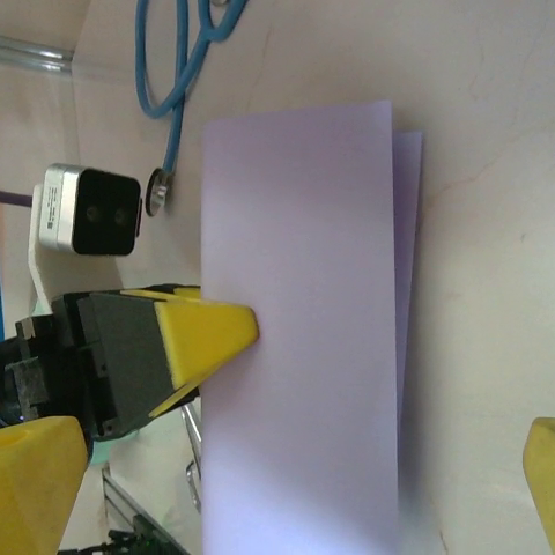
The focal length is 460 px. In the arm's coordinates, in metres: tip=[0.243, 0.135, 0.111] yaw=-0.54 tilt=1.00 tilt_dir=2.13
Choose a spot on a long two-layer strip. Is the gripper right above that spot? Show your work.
Long two-layer strip: at (301, 301)
Spot straight below the gripper: (546, 364)
Gap right in the image: about -0.074 m
Gap up in the image: about 0.017 m
Image right, in the arm's axes = (cos(yaw), sin(yaw)) = (cos(-0.54), sin(-0.54)) = (0.858, -0.514)
Image up, in the arm's axes = (-sin(yaw), cos(yaw)) = (0.514, 0.858)
Move = gap right * image right + gap up * image up = -0.074 * (0.858, -0.514) + 0.017 * (0.514, 0.858) = (-0.055, 0.053) m
Goal = tip + move = (0.243, 0.135) + (-0.055, 0.053) = (0.188, 0.188) m
Length of the move = sqrt((-0.055)^2 + 0.053^2) = 0.076 m
Lined up (within 0.02 m)? 0.076 >= 0.02, so no
